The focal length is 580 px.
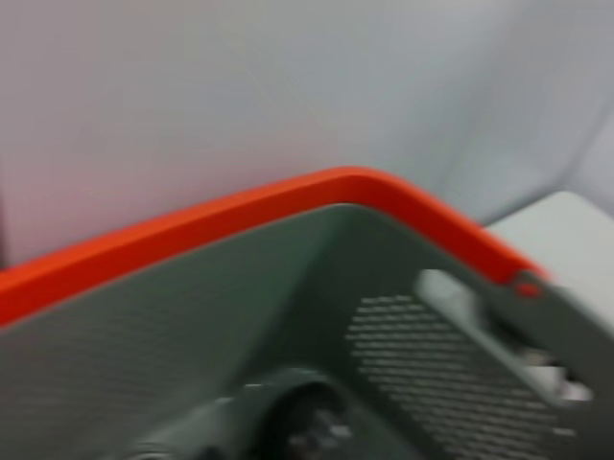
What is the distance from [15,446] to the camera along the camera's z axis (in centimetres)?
30.2

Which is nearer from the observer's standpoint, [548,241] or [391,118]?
[391,118]

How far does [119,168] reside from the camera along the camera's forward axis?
27.4 centimetres

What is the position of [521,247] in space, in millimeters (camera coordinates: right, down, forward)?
(256, 15, 683)

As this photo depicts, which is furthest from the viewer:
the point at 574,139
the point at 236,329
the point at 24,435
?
the point at 574,139

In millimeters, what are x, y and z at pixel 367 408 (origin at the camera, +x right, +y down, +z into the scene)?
(51, 135, 453)

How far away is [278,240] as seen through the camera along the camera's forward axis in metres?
0.35

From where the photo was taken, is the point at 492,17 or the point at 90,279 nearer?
the point at 90,279

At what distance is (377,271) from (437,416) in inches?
4.45

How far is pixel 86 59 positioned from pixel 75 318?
0.384 feet

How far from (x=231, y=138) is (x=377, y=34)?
10.7cm

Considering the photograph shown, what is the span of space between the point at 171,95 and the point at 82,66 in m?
0.04

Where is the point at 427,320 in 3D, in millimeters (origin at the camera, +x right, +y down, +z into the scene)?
(84, 58, 392)

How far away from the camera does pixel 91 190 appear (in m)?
0.27

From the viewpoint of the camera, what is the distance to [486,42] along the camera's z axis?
430 millimetres

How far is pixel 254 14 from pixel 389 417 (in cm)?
31.0

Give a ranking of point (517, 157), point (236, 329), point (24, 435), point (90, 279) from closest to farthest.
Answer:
1. point (90, 279)
2. point (24, 435)
3. point (236, 329)
4. point (517, 157)

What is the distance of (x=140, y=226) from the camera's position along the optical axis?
27.7cm

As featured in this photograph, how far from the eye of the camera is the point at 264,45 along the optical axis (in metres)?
0.29

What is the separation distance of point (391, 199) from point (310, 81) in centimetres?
9.3

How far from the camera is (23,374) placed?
0.891 ft

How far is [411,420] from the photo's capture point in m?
0.43
